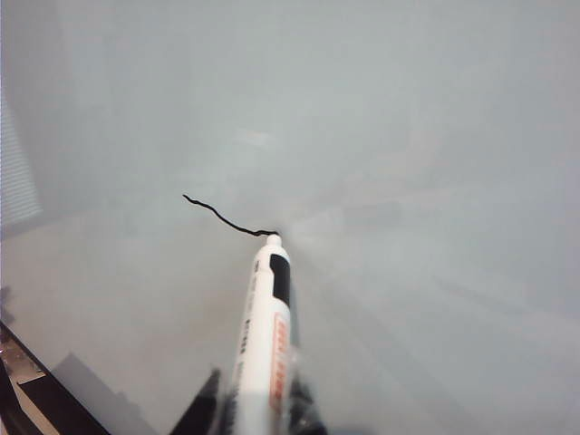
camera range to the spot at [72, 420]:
0.520 m.
